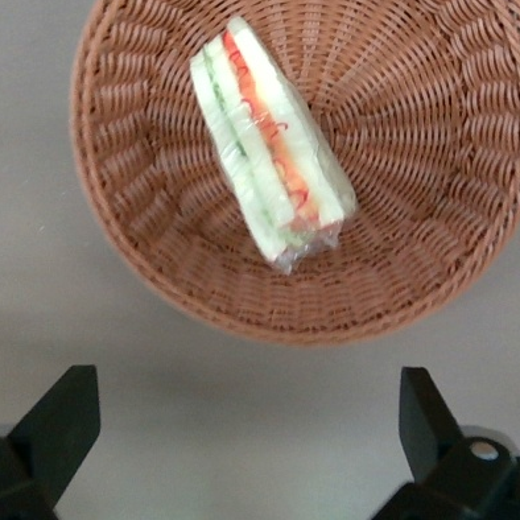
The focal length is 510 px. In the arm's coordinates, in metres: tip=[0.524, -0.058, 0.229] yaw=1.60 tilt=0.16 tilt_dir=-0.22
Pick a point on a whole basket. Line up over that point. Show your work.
Whole basket: pixel (446, 149)
Going straight down, the gripper lands at: (274, 249)
Offset right in the picture ≈ 0.113 m
Offset up in the picture ≈ 0.027 m
Picture right, in the arm's axes = (cos(yaw), sin(yaw)) = (cos(1.60), sin(1.60)) = (-0.029, 1.000)
Picture up, in the arm's axes = (-sin(yaw), cos(yaw)) = (-1.000, -0.029)
Move = offset right · picture right + offset up · picture up = 0.113 · (-0.029, 1.000) + 0.027 · (-1.000, -0.029) = (-0.030, 0.112) m
Goal = tip + move = (0.524, -0.058) + (-0.030, 0.112) = (0.494, 0.054) m
Distance to move = √((-0.030)² + 0.112²) = 0.116 m
Already lined up (within 0.02 m)? 0.116 ≥ 0.02, so no
